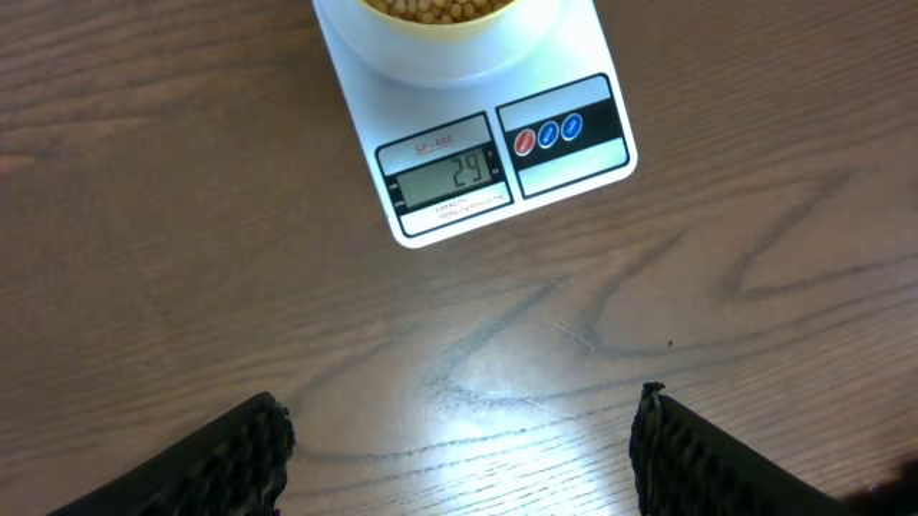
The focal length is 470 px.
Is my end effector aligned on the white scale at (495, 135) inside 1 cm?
No
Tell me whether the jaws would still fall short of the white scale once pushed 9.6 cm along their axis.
Yes
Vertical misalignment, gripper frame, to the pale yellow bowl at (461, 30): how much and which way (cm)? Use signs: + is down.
-7
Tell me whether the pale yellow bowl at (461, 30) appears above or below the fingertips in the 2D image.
Above
